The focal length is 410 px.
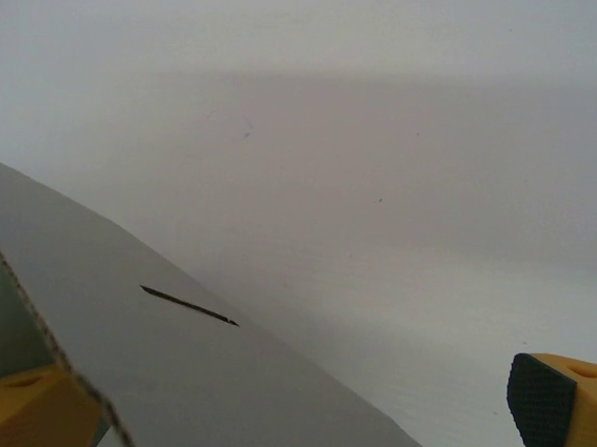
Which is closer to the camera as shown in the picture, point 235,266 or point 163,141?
point 235,266

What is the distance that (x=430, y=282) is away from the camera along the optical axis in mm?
220

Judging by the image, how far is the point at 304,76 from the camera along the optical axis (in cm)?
28.4

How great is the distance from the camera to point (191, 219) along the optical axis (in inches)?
10.99

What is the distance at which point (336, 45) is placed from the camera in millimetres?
284

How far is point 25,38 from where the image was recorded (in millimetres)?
399

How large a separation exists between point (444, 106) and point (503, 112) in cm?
3.3

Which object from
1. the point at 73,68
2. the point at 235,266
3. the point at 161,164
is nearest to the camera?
the point at 235,266

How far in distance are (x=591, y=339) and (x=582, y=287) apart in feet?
0.08

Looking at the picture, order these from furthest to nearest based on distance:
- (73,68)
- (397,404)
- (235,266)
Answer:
(73,68) > (235,266) > (397,404)

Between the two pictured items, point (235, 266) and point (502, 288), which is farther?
point (235, 266)

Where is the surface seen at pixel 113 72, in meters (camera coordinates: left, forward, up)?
(0.155, 0.346, 0.127)

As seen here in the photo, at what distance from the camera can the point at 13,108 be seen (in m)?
0.37

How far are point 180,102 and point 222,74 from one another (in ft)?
0.13

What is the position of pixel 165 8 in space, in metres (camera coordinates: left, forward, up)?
(0.113, 0.350, 0.183)

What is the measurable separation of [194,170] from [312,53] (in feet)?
0.38

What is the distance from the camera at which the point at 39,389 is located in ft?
0.25

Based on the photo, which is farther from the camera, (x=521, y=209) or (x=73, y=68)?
(x=73, y=68)

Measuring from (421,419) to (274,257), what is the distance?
119 mm

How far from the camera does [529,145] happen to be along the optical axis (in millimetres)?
224

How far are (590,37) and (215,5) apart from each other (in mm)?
266

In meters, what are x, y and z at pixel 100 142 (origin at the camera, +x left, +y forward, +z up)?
(0.156, 0.326, 0.064)

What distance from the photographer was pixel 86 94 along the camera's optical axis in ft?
1.14
